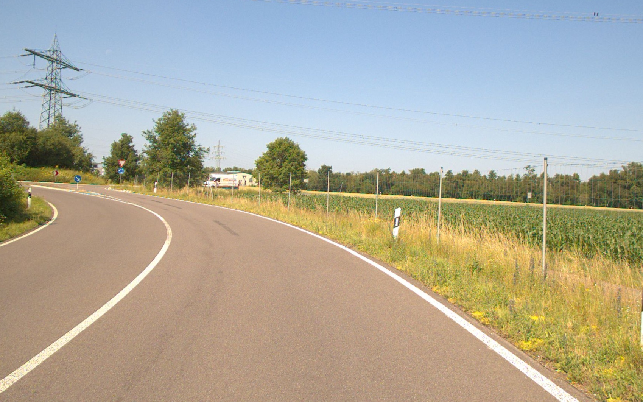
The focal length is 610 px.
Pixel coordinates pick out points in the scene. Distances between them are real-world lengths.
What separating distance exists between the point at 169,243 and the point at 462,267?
9.18 metres

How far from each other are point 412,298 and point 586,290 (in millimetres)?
2283

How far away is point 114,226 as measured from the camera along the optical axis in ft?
73.9

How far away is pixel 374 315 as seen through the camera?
24.4 ft

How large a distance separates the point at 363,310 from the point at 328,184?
52.2 feet

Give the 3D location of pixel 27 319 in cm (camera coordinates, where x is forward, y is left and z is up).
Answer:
(736, 349, -134)

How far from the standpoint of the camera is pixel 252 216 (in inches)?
1088

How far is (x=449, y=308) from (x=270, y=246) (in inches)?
325

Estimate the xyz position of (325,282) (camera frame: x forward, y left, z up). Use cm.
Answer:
(1009, -6, -128)

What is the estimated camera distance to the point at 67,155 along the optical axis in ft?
257

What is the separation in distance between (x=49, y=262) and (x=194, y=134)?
5687 cm

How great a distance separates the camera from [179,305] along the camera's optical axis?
26.7 feet

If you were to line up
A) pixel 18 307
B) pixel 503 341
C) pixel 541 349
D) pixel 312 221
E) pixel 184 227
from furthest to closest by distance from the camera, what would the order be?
pixel 312 221 → pixel 184 227 → pixel 18 307 → pixel 503 341 → pixel 541 349

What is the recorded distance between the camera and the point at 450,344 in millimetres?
6014

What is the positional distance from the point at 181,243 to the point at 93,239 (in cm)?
319

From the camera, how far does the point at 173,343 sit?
6231 millimetres

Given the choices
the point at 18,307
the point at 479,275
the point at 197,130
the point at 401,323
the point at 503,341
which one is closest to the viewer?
the point at 503,341

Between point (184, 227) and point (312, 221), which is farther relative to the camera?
point (312, 221)

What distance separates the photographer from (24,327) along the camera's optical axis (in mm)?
6979

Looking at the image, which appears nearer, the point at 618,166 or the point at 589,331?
the point at 589,331

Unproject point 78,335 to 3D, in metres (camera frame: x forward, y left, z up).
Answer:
(6.52, 2.56, -1.35)

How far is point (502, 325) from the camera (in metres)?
6.67
